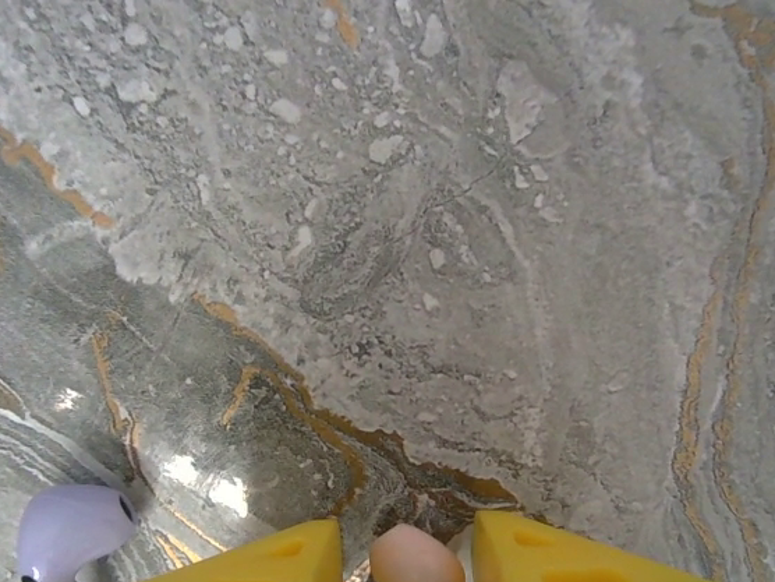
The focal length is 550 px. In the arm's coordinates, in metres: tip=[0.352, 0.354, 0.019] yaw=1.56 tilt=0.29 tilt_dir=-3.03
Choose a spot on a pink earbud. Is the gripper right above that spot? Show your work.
Pink earbud: at (413, 575)
Where the gripper would land: (406, 541)
Gap right in the image ~ 0.002 m
Gap up in the image ~ 0.001 m
Image right, in the arm's axes = (cos(yaw), sin(yaw)) = (cos(1.56), sin(1.56)) = (0.011, 1.000)
Image up, in the arm's axes = (-sin(yaw), cos(yaw)) = (-1.000, 0.011)
Move = gap right * image right + gap up * image up = 0.002 * (0.011, 1.000) + 0.001 * (-1.000, 0.011) = (-0.001, 0.002) m
Target = tip + move = (0.352, 0.354) + (-0.001, 0.002) = (0.351, 0.356) m
Distance to move = sqrt((-0.001)**2 + 0.002**2) = 0.002 m
Lined up (within 0.02 m)? 0.002 < 0.02, so yes
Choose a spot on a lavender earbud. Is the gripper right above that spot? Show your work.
Lavender earbud: at (71, 536)
Where the gripper would land: (406, 541)
Gap right in the image ~ -0.052 m
Gap up in the image ~ 0.005 m
Image right, in the arm's axes = (cos(yaw), sin(yaw)) = (cos(1.56), sin(1.56)) = (0.011, 1.000)
Image up, in the arm's axes = (-sin(yaw), cos(yaw)) = (-1.000, 0.011)
Move = gap right * image right + gap up * image up = -0.052 * (0.011, 1.000) + 0.005 * (-1.000, 0.011) = (-0.006, -0.052) m
Target = tip + move = (0.352, 0.354) + (-0.006, -0.052) = (0.346, 0.302) m
Distance to move = sqrt((-0.006)**2 + (-0.052)**2) = 0.052 m
Lined up (within 0.02 m)? 0.052 >= 0.02, so no
